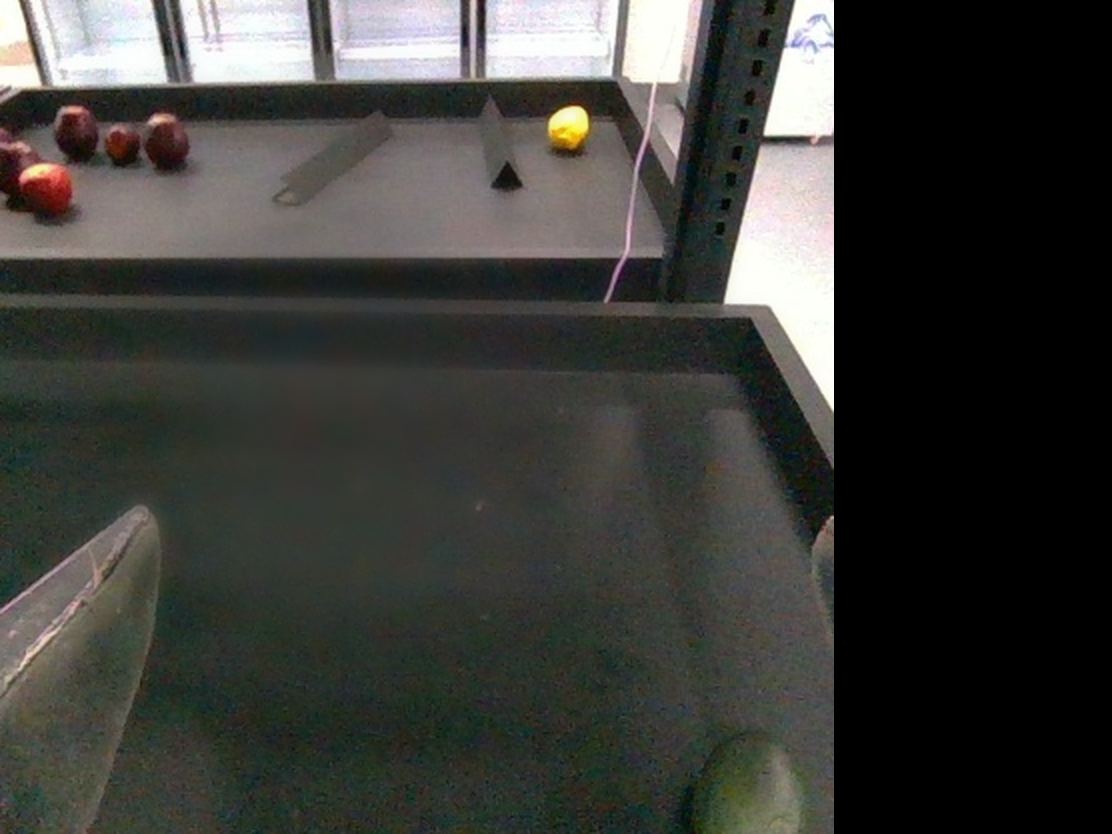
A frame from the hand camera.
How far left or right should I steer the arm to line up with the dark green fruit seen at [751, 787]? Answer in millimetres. Looks like 169 mm to the right.
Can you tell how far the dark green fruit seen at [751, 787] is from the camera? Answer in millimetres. Its depth is about 425 mm.
